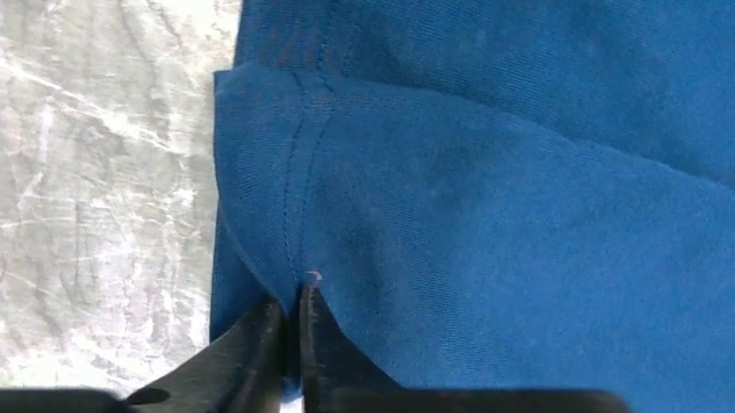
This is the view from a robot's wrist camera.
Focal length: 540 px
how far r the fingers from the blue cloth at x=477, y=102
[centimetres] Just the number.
7.1
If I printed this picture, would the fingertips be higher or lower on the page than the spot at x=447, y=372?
higher
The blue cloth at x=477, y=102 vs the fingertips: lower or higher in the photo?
higher
